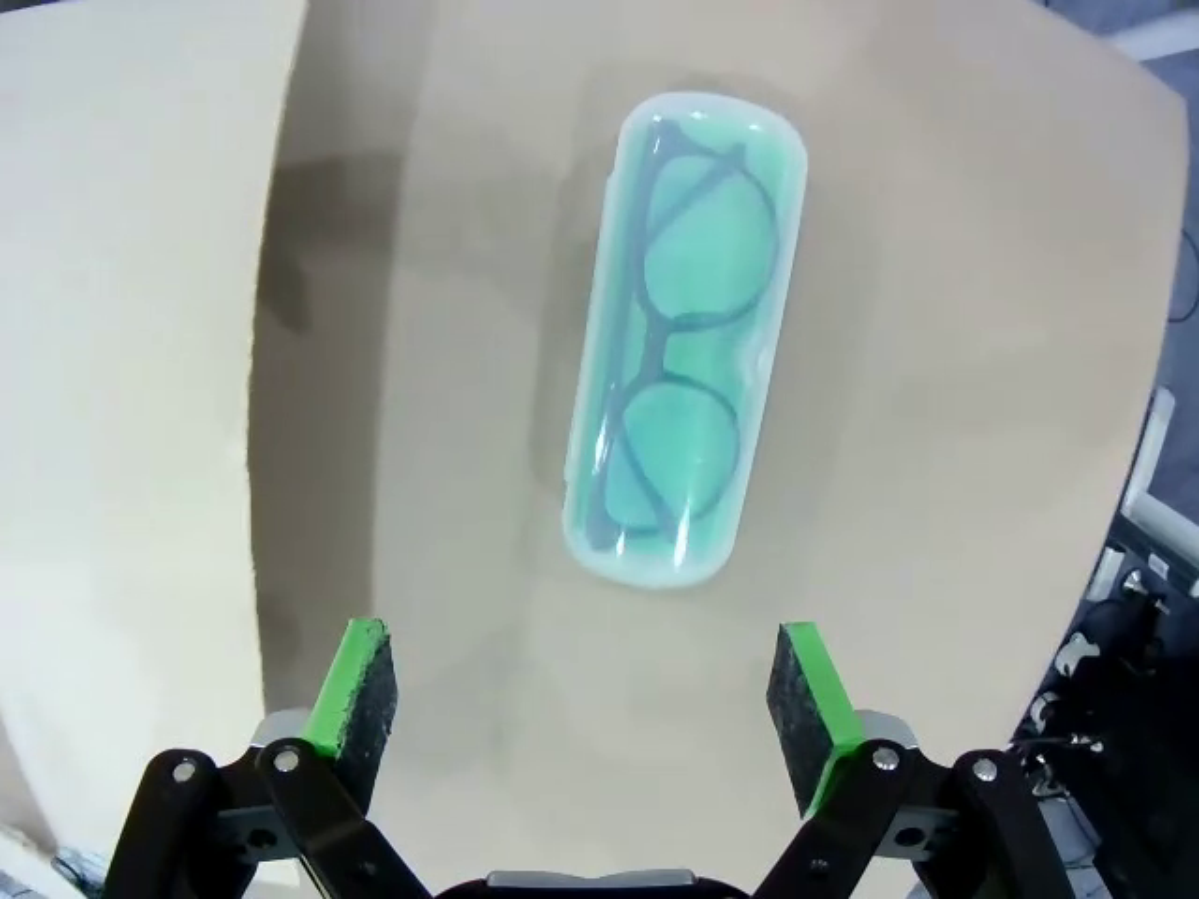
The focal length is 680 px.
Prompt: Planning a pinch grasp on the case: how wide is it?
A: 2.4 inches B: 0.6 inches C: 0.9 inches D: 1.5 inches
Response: A

